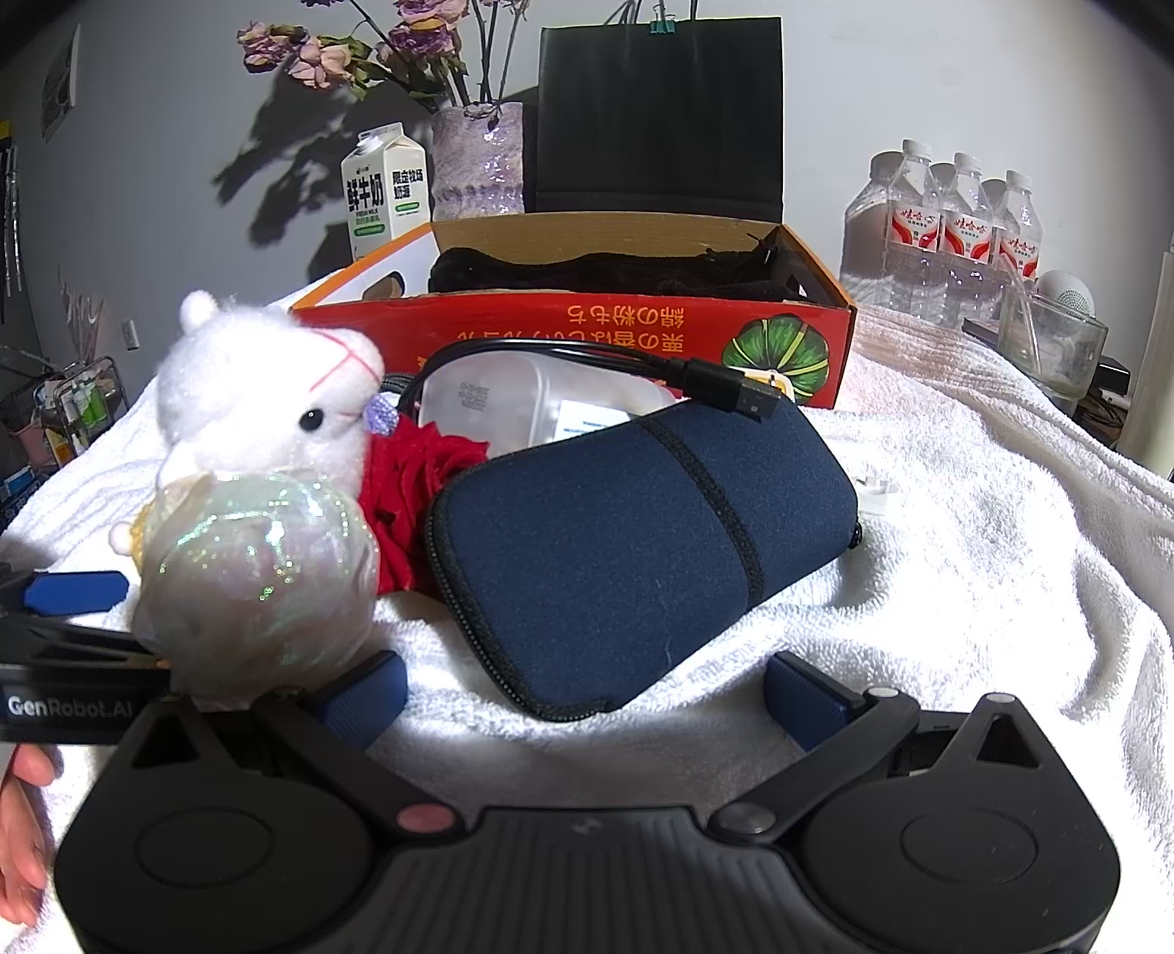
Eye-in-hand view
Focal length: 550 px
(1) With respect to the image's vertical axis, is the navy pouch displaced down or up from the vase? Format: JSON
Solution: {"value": "down"}
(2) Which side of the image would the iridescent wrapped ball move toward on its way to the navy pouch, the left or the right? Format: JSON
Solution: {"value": "right"}
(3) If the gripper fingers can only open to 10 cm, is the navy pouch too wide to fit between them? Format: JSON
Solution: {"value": false}
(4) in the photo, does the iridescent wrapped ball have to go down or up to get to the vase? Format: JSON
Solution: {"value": "up"}
